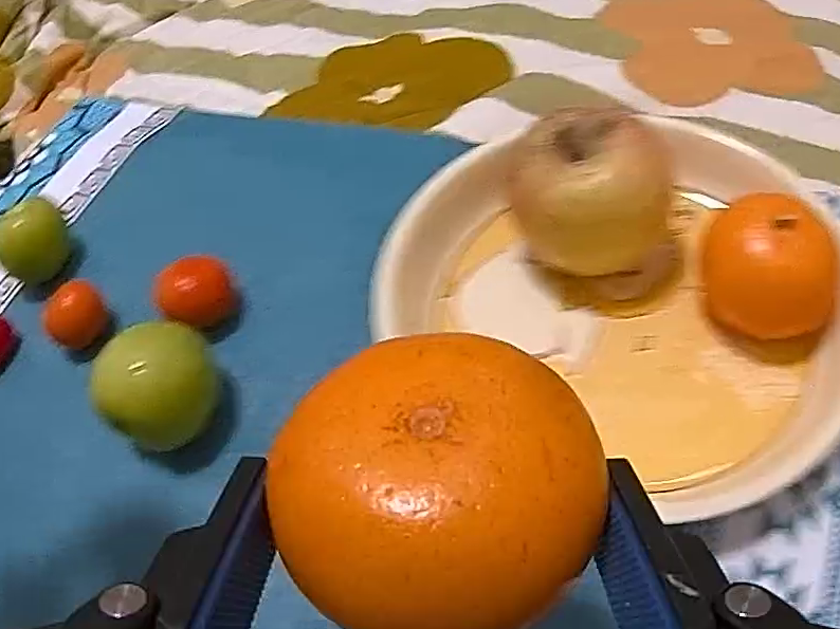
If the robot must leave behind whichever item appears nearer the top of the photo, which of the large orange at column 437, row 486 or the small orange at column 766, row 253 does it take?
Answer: The large orange.
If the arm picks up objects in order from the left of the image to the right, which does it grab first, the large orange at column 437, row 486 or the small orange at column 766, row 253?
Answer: The large orange.
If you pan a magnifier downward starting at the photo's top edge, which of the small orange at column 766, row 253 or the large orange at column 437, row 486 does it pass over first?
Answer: The small orange.
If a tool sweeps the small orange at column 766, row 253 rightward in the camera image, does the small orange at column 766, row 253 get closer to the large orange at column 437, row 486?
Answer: No.
